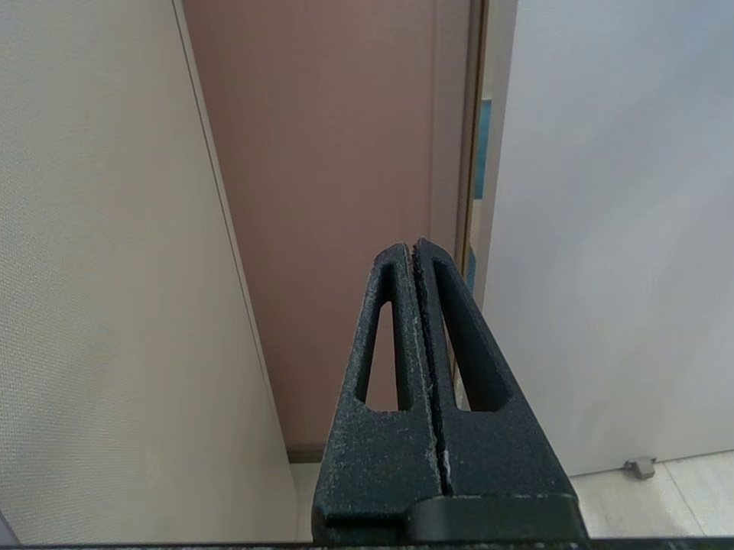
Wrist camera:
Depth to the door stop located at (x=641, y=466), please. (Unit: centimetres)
84.0 cm
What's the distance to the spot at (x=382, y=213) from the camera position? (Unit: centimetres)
68.2 cm
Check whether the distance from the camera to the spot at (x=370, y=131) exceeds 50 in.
Nope
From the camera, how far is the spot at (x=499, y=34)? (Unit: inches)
19.0 in
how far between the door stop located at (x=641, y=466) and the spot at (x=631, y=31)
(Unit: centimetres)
71.3 cm
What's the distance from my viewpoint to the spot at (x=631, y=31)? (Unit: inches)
17.9 in
